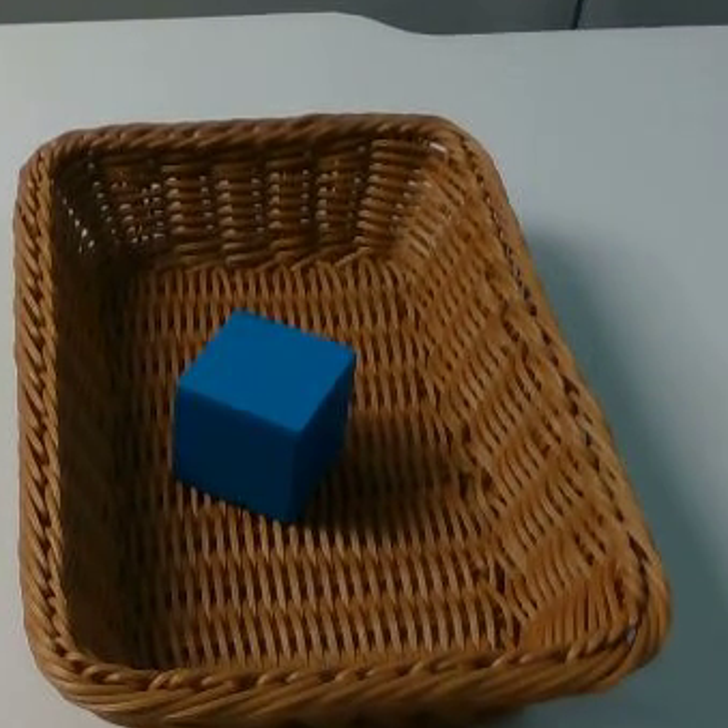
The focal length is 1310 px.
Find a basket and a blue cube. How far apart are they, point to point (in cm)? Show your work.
Basket: pixel (552, 479), depth ≈ 46.5 cm
Blue cube: pixel (265, 413), depth ≈ 46.6 cm
Difference in the image plane ≈ 10.4 cm
Depth difference = 46.6 − 46.5 = 0.1 cm
Distance = √(difference in the image plane² + depth difference²) = √(10.4² + 0.1²) = 10.4 cm
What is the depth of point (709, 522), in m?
0.52
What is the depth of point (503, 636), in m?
0.47
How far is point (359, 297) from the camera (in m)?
0.59
